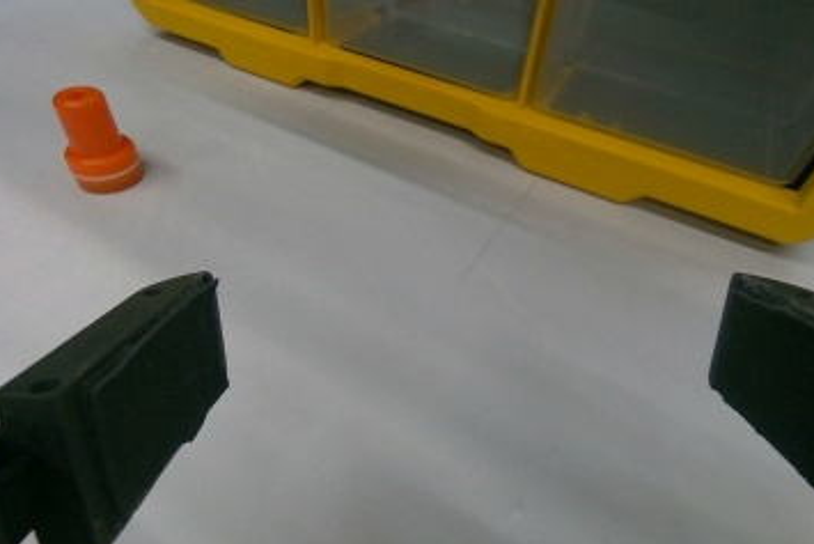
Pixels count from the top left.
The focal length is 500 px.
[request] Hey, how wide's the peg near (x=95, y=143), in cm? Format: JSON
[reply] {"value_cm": 2.4}
